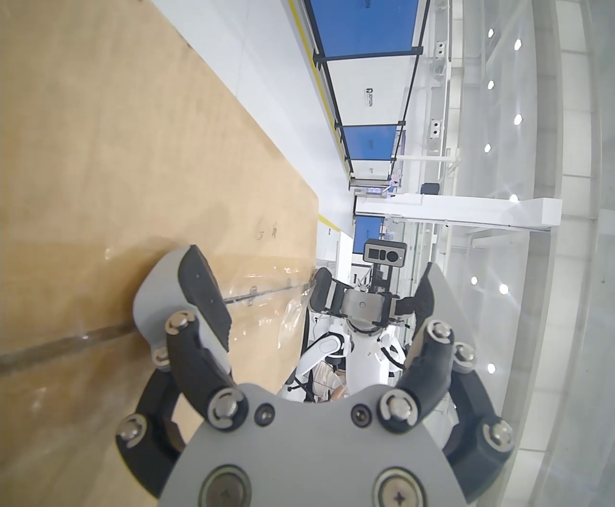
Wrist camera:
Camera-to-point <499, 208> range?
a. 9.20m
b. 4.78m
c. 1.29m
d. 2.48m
b

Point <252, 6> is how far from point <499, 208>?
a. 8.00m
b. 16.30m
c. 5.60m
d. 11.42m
c

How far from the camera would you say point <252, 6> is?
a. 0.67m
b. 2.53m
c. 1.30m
c

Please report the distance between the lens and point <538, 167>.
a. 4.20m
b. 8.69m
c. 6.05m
a

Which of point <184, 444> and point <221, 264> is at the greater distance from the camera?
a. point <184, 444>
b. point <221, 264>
b

